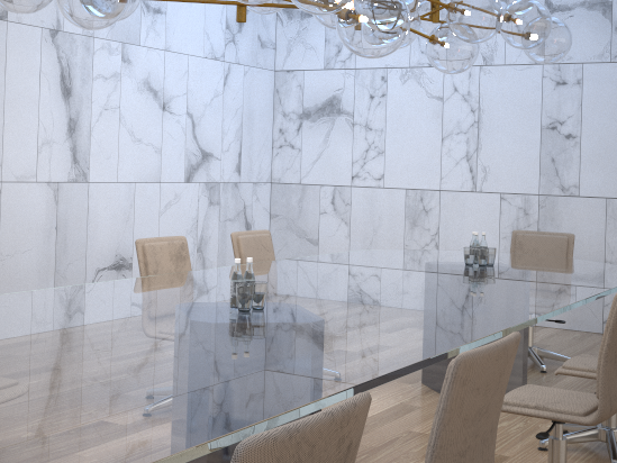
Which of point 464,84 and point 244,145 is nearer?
point 464,84

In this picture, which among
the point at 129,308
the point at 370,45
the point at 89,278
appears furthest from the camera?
the point at 89,278

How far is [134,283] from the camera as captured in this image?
500 centimetres

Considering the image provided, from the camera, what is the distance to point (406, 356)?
3.35 m

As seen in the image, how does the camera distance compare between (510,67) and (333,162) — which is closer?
(510,67)

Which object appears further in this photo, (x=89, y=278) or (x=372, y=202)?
(x=372, y=202)

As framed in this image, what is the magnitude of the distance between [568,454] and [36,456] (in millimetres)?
3854

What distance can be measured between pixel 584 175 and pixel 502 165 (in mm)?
788

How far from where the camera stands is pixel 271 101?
36.0 ft

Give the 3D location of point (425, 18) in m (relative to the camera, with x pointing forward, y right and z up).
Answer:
(5.96, 0.70, 1.28)

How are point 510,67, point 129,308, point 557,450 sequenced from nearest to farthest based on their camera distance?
point 129,308, point 557,450, point 510,67

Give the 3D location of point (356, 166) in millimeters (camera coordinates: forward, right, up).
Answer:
(10567, 510, 687)

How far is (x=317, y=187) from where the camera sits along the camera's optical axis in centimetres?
1081

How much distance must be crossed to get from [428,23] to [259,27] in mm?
4525

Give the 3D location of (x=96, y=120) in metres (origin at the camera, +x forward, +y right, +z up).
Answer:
(8.50, -1.84, 0.96)

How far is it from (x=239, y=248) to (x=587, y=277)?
221cm

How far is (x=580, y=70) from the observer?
30.8ft

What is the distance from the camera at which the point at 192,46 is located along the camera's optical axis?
964 cm

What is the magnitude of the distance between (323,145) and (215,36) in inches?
67.3

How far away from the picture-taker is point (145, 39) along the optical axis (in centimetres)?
901

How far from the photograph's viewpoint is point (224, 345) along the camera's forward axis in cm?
342

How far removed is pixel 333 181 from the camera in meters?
10.7

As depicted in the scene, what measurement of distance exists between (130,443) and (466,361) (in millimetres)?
882
